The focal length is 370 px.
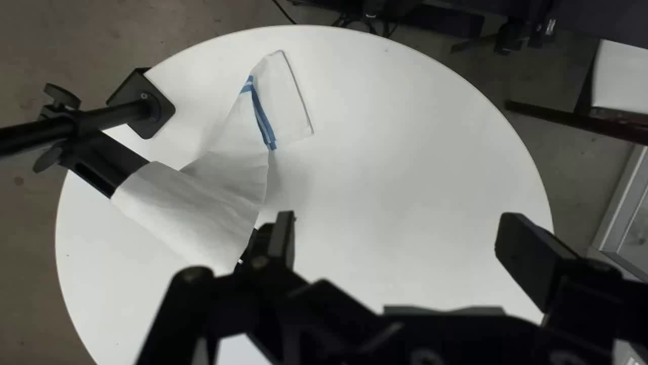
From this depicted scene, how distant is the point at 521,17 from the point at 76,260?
823mm

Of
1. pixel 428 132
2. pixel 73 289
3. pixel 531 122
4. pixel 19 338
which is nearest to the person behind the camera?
pixel 428 132

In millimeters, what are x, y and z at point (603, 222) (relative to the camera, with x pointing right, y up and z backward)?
(1042, -146, -1387)

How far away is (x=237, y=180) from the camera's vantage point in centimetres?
54.7

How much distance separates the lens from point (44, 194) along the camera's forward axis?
60.96 inches

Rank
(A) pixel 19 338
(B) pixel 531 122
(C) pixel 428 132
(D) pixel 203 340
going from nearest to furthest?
(D) pixel 203 340
(C) pixel 428 132
(B) pixel 531 122
(A) pixel 19 338

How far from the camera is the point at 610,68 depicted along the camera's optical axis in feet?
2.754

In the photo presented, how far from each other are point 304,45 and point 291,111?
3.98 inches

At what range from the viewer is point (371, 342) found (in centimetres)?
7.8

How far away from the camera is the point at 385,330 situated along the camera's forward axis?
3.21 inches

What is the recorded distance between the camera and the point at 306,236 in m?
0.647

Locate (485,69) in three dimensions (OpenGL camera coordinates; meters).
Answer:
(0.543, 0.382, -1.247)

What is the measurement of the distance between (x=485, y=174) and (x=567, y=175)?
985 mm

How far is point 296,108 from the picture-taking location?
23.20 inches

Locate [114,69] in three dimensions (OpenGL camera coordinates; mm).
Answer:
(-754, 409, -1341)

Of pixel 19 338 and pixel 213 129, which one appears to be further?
pixel 19 338

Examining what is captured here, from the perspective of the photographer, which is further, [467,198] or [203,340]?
[467,198]

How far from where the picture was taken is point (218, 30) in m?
1.284

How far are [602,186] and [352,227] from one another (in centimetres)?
122.3

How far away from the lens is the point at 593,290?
3.85 inches

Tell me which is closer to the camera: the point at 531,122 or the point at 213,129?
the point at 213,129

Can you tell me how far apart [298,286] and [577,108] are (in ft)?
3.618

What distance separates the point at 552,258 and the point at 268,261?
0.314 ft
